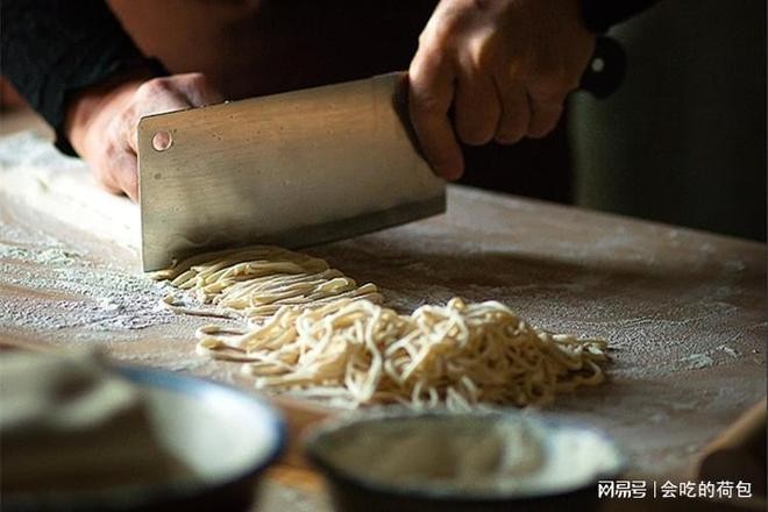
1. Estimate the cleaver @ (296, 166)'s real width, not how big it looks in the image.
[A] 0.2 feet
[B] 0.1 feet
[C] 0.3 feet
[C] 0.3 feet
2. What's the physical length of the cleaver @ (296, 166)?
[A] 0.2 feet
[B] 1.0 feet
[C] 0.5 feet
[D] 0.1 feet
[B] 1.0 feet
3. Estimate the distance between the camera and the cleaver @ (296, 166).
[A] 4.2 feet
[B] 7.1 feet
[C] 11.8 feet
[D] 2.5 feet
[A] 4.2 feet
